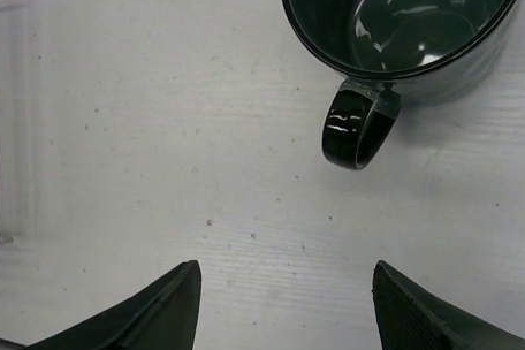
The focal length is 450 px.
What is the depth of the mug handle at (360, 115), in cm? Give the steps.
Actual size: about 3.2 cm
Opposite edges: (337, 163), (374, 90)
Size in pixels = sqrt((374 - 337)^2 + (163 - 90)^2) = 82 px
Depth = focal length * actual size / size in pixels = 450 * 3.2 / 82 = 17.6 cm
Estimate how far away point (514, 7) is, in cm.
14.6
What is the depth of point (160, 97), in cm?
30.2
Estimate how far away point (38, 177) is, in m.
0.35
